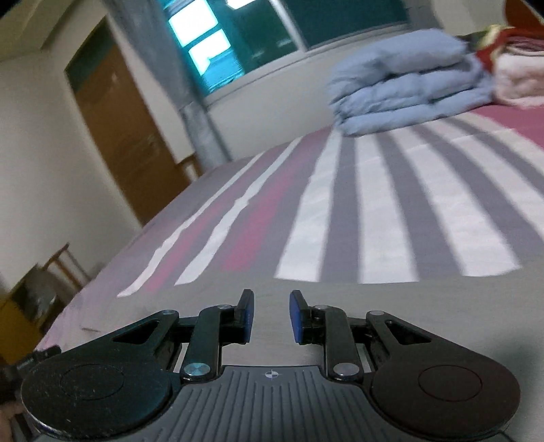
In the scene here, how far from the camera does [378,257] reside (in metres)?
0.213

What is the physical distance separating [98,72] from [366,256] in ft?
8.291

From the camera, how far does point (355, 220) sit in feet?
0.919

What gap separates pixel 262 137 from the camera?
161.1 centimetres

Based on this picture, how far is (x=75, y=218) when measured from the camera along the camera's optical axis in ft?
5.559

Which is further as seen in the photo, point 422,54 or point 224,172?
point 224,172

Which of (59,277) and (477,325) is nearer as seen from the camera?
(477,325)

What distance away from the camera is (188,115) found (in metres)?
1.520

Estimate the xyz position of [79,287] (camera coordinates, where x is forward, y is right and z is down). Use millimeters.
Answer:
(1442, -1435, 379)

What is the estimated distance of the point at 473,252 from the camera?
0.160 metres

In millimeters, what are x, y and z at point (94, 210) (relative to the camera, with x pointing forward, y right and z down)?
(1881, -1626, -232)

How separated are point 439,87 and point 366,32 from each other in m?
1.033

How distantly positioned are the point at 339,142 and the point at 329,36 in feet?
3.768

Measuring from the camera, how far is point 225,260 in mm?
341

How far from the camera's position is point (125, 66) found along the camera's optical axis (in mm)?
1439

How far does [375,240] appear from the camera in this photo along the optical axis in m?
0.234

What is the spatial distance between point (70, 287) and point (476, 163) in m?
2.292

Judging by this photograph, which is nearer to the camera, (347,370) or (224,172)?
(347,370)

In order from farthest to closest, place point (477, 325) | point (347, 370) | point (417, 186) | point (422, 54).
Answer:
point (422, 54) > point (417, 186) > point (477, 325) > point (347, 370)

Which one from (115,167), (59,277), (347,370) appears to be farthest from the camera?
(115,167)

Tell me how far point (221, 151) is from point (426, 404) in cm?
177.3

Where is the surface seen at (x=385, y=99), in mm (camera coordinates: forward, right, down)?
(586, 312, -382)

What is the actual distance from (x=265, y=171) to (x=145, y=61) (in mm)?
1540
